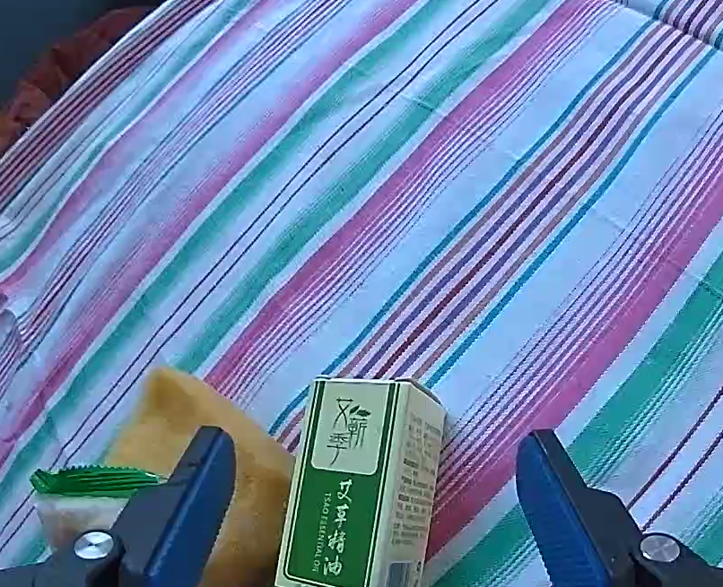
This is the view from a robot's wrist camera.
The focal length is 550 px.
Prompt: From the camera, how far is the green box at (x=362, y=524)? Measure in centimetres. No need to be exact.
Response: 13 centimeters

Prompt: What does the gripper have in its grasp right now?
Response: The gripper is open and does not appear to be holding anything.

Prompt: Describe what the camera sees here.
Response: A white cloth with pink, green, blue and purple stripes fills most of the view. Near the bottom are a green and cream box with Chinese writing, a soft-looking yellow-brown item, and a small item with a shiny green crimped edge. Two blue gripper fingers reach in from the bottom.

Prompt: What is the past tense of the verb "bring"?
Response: Brought

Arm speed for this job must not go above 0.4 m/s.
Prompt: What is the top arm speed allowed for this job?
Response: The top arm speed allowed is 0.4 m/s.

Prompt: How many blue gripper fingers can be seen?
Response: Two blue fingers

Prompt: Work out how far the yellow sponge at (x=258, y=508) is from the camera's viewpoint. Measure in centimetres. No need to be exact.
Response: 15 centimeters

